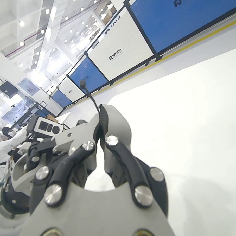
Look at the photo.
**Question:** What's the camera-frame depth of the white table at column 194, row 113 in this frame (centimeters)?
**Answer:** 28.8

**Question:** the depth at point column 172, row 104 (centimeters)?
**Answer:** 35.2

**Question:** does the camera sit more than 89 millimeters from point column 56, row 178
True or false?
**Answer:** False.

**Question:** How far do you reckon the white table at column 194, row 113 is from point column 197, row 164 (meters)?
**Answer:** 0.121

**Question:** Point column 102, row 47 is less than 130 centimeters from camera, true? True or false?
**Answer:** False.

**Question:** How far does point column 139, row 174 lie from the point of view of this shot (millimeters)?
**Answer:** 71

